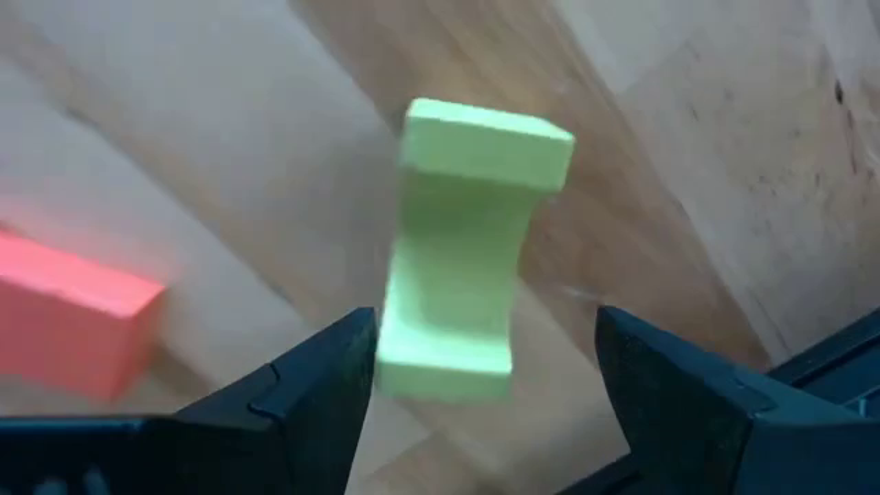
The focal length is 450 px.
Q: Based on the wrist camera, what up or down move of the end effector aligns it with the light green block located at (x=487, y=157)? Answer in a sentence.
A: That's 4 cm up, gripper frame.
Q: Measure the sideways offset of the red block located at (x=77, y=307) from the jaws. Tell me briefly.
A: Just about 10 cm to the left.
